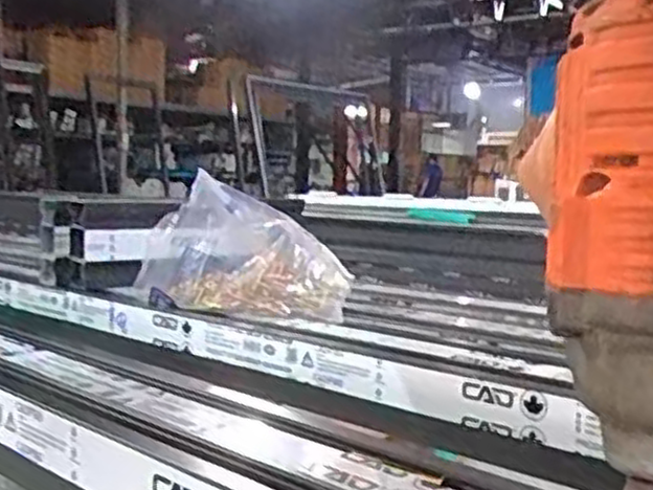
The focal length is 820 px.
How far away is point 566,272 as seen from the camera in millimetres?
204

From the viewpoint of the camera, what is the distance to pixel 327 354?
1.941 feet

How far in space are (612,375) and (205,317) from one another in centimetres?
54.5

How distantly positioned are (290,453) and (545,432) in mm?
176

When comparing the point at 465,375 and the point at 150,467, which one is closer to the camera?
the point at 150,467

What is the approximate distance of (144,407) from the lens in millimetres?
445

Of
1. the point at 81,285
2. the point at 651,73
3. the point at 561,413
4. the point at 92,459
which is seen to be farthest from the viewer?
the point at 81,285

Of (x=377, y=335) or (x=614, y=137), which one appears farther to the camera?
(x=377, y=335)

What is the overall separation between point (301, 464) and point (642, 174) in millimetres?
218

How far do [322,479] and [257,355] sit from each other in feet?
1.027

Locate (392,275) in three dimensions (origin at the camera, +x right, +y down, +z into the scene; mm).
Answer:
(94, 44, 1164)

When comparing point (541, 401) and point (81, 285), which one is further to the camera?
point (81, 285)

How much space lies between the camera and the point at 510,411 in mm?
485

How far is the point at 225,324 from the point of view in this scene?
2.257 feet

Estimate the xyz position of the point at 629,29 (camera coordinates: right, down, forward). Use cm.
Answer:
(7.3, -5.2, 19.6)

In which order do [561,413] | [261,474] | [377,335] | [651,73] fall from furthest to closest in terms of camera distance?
1. [377,335]
2. [561,413]
3. [261,474]
4. [651,73]

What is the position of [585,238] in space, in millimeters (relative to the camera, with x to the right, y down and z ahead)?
(64, -2, 201)

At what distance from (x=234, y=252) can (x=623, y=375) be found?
574mm

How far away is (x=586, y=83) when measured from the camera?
0.205 m

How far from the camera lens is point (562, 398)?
46.0 centimetres

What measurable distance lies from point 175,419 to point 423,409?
0.176 metres

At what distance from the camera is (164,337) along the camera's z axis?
0.732m

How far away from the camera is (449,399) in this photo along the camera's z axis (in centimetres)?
51.5
